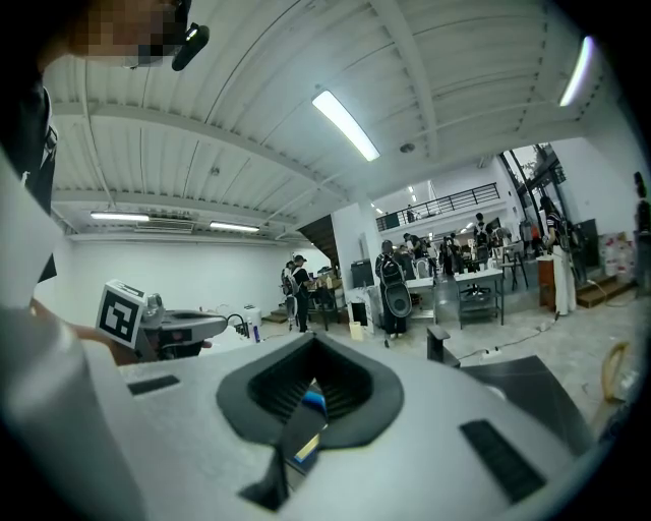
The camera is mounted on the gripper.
In the actual world, pixel [363, 231] is how far from pixel [406, 162]?
A: 382 centimetres B: 236 centimetres
B
Depth to pixel [232, 157], please.
A: 476 centimetres B: 167 centimetres C: 99 centimetres D: 282 centimetres
B
What's the depth to pixel [406, 162]?
A: 222 centimetres B: 108 centimetres
A
